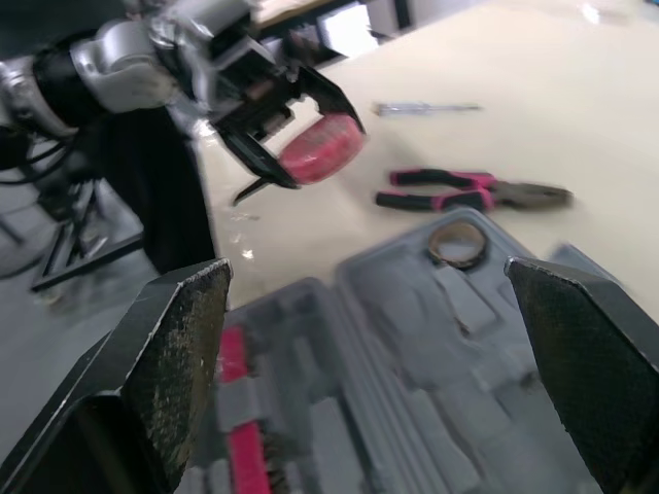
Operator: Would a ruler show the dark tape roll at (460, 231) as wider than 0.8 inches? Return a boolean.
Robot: True
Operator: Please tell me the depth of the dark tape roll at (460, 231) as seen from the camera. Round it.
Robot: 12 inches
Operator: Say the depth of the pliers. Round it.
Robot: 12 inches
